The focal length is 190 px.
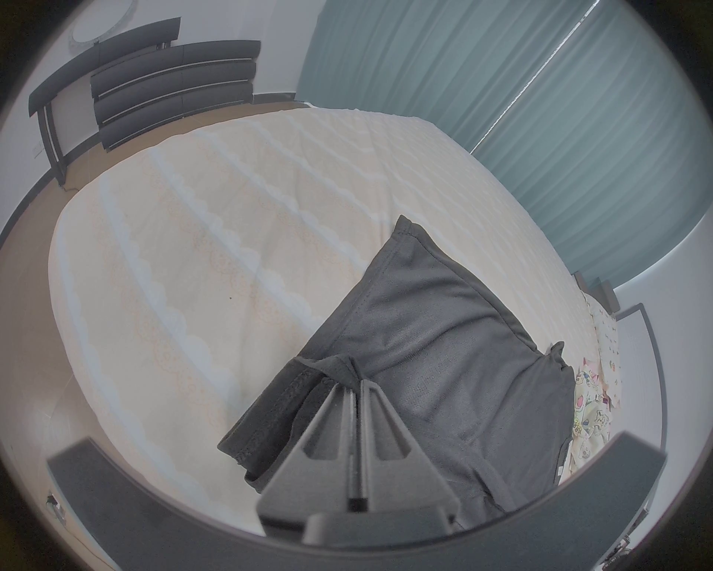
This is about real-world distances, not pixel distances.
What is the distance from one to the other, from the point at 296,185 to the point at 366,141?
0.808ft

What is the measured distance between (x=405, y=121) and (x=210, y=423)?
97.7 cm

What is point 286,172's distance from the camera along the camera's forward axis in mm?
218

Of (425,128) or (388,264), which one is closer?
(388,264)

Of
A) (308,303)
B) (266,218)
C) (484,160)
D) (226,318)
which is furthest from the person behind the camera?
(484,160)

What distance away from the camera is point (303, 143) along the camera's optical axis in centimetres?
26.3

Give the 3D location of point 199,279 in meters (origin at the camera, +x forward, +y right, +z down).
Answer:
(0.125, -0.122, -0.005)

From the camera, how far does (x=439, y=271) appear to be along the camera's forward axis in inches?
8.43

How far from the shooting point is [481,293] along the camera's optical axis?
236 mm

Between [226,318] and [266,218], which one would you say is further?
[266,218]

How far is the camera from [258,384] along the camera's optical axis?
0.11 meters

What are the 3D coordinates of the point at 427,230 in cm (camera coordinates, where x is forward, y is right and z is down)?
(26.5, 10.6, -8.1)

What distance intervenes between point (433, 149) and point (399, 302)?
24.63 inches

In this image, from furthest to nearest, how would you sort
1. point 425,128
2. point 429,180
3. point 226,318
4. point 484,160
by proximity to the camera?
point 484,160 → point 425,128 → point 429,180 → point 226,318

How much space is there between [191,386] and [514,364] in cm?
35.2

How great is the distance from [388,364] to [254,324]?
0.11 metres

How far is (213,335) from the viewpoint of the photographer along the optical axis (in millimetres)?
115

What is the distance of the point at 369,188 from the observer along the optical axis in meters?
0.26

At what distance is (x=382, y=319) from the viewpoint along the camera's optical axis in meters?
0.16

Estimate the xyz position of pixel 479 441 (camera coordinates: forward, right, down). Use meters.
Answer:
(0.138, 0.123, 0.155)

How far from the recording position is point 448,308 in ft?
0.64

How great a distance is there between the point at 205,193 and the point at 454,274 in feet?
0.99

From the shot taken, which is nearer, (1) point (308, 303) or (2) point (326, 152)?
(1) point (308, 303)
